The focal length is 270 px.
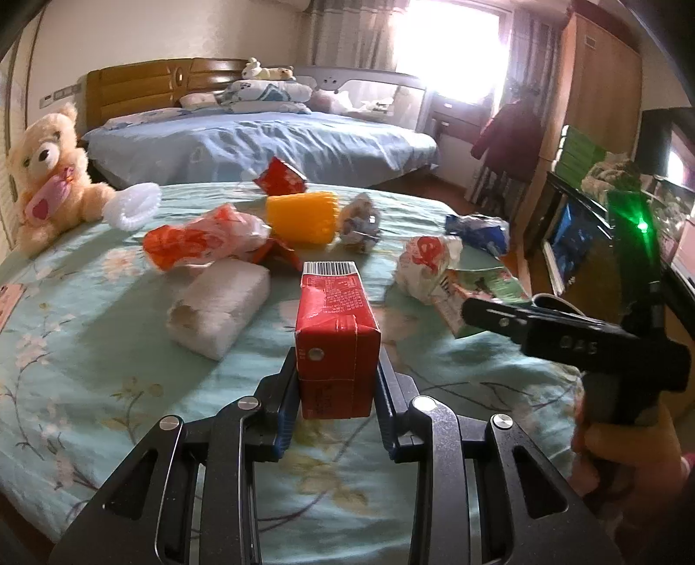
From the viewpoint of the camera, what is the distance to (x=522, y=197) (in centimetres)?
186.0

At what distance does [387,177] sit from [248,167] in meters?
0.765

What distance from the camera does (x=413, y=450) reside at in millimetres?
63

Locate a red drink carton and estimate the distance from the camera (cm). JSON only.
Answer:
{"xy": [332, 322], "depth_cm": 9.3}

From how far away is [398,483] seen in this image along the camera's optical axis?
119 mm

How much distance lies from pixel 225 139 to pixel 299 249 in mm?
416

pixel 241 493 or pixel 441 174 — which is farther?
pixel 441 174

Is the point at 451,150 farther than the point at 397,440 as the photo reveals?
Yes

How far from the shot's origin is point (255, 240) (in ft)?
0.676

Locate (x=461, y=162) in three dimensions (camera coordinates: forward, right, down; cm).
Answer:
(227.3, 126.3, -123.3)

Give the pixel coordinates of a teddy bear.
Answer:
(48, 170)

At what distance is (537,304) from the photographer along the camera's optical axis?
0.359m

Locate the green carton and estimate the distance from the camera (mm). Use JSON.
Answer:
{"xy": [478, 283], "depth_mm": 194}

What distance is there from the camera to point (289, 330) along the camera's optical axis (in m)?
0.198

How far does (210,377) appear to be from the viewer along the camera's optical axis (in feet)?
0.508

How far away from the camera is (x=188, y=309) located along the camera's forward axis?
0.532ft

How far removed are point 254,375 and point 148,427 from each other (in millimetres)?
80

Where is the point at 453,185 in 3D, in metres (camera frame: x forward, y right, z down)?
(2.426, 1.212, -1.030)

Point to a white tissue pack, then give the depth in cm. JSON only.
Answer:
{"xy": [217, 313], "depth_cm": 16.4}

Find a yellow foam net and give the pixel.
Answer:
(302, 217)

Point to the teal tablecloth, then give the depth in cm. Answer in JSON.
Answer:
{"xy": [109, 348], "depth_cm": 14.9}

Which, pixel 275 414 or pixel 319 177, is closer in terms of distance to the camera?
pixel 275 414

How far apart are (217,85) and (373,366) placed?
2962 millimetres
